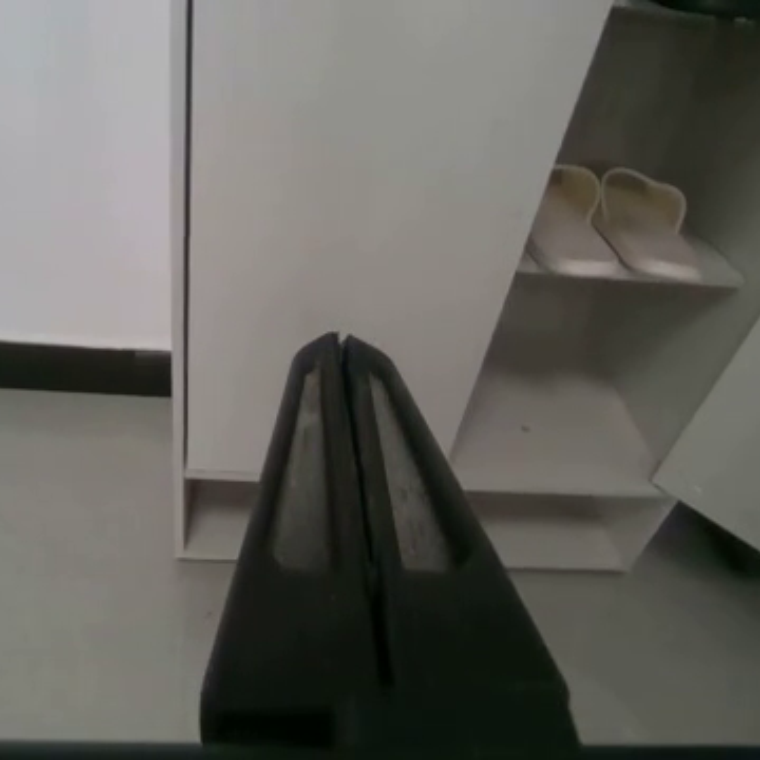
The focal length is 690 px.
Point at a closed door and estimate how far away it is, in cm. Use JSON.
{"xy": [374, 212], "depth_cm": 42.0}
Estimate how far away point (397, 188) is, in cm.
41.1
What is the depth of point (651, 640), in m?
0.66
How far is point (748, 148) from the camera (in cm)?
54.9
